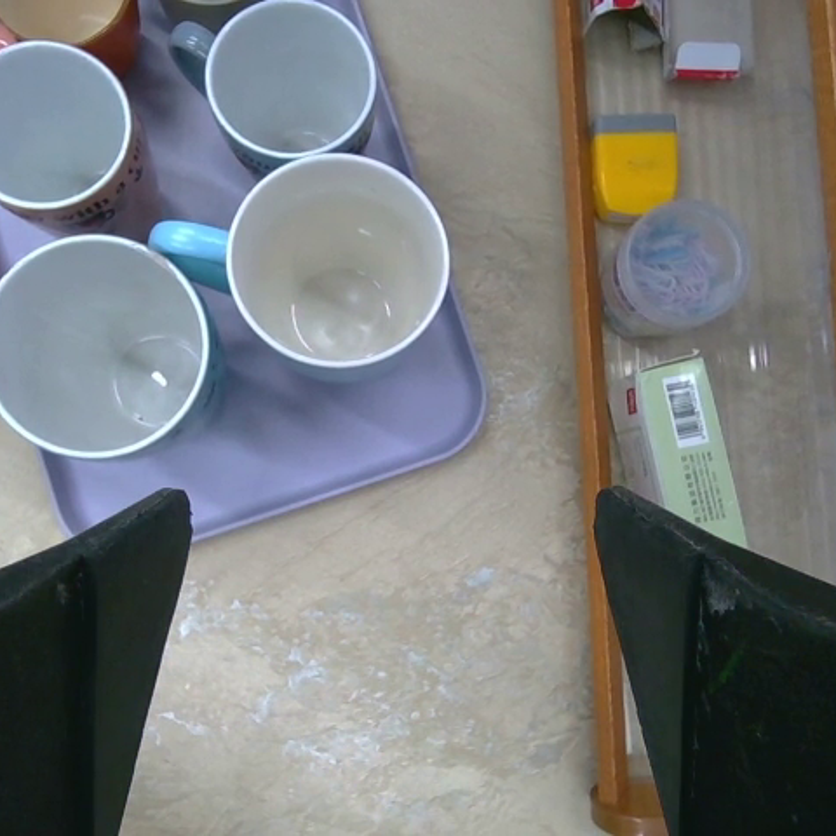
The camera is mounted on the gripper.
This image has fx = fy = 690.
Lining my fingers up with the lavender tray seen at x=293, y=443 takes a sideways move of 5.1 centimeters to the left.
The gripper's remaining advance to be level with the light blue cup seen at x=286, y=74 is 23.2 centimeters.
Centering the tool tip on the light blue handled mug seen at x=96, y=352 calls for a sideways translation of 13.4 centimeters to the left.
The side-to-side move that centers the gripper on the light blue cup seen at x=286, y=74 is 4.8 centimeters to the left.
The fingertips would draw level with the lavender tray seen at x=293, y=443 after a forward move of 13.1 centimeters.
